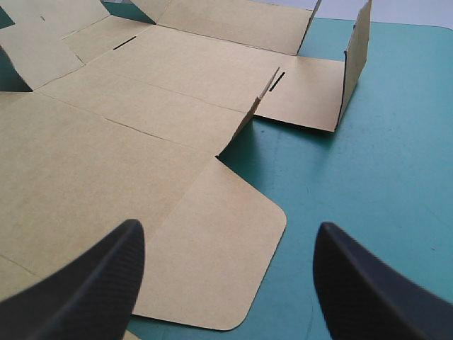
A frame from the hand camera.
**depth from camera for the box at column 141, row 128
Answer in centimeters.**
roughly 42.2 centimetres

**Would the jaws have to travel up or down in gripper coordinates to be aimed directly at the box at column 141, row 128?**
down

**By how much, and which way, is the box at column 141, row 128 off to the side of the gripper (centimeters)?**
10.3 centimetres left

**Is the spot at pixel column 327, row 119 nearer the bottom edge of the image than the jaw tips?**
no

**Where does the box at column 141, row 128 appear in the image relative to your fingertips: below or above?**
above

